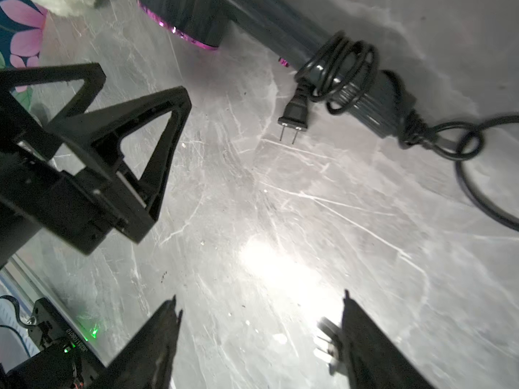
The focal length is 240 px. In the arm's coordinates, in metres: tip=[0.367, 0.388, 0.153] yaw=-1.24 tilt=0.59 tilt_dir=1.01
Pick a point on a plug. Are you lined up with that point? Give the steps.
Plug: pixel (295, 119)
Where the gripper would land: (311, 232)
Offset right in the picture ≈ -0.012 m
Offset up in the picture ≈ 0.093 m
Picture right, in the arm's axes = (cos(yaw), sin(yaw)) = (cos(-1.24), sin(-1.24)) = (0.325, -0.946)
Picture up, in the arm's axes = (-sin(yaw), cos(yaw)) = (0.946, 0.325)
Move = offset right × picture right + offset up × picture up = -0.012 × (0.325, -0.946) + 0.093 × (0.946, 0.325) = (0.084, 0.042) m
Target = tip + move = (0.367, 0.388) + (0.084, 0.042) = (0.451, 0.430) m
Distance to move = √(0.084² + 0.042²) = 0.094 m
Lined up (within 0.02 m)? 0.094 ≥ 0.02, so no
